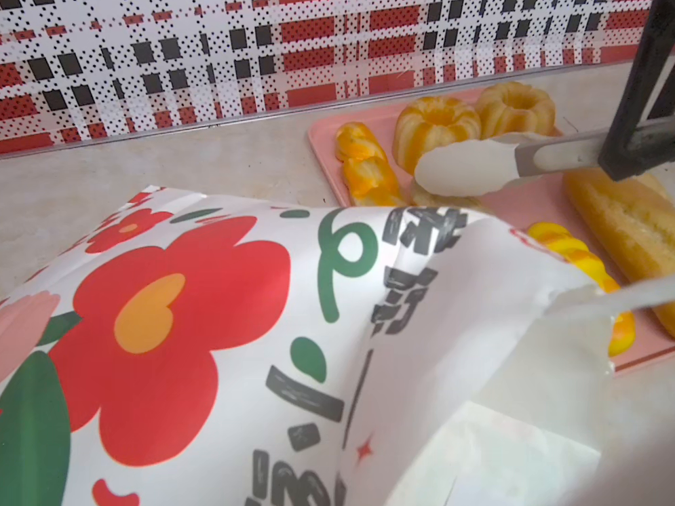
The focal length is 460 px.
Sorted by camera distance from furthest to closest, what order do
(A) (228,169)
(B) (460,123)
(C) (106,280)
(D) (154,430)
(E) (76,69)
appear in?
(E) (76,69)
(A) (228,169)
(B) (460,123)
(C) (106,280)
(D) (154,430)

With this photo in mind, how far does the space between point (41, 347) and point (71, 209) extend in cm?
35.3

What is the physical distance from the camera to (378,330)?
0.134 meters

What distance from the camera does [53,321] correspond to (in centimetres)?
16.1

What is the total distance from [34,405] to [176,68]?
0.510 meters

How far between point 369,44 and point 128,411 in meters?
0.585

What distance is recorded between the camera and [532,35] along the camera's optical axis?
0.683 m

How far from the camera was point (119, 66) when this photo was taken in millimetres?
549

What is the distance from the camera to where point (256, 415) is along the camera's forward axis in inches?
5.00

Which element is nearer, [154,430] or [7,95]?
[154,430]

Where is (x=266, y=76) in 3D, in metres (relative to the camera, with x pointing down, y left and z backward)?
(-0.207, 0.089, -0.609)

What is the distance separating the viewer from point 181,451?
0.122 m

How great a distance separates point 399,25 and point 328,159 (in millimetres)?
230

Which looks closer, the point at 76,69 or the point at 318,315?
the point at 318,315

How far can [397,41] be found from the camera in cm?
63.5

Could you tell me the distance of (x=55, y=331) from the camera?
157 millimetres

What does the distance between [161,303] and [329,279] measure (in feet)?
0.194

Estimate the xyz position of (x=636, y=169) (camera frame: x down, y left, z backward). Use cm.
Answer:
(-3.7, -14.4, -22.5)

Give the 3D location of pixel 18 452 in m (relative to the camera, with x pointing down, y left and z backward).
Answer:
(0.054, 0.092, -0.126)

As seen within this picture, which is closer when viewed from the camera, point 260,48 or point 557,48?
point 260,48

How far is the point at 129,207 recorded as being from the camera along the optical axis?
0.756ft

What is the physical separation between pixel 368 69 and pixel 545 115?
0.255 meters

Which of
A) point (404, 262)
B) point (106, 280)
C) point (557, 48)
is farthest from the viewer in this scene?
point (557, 48)
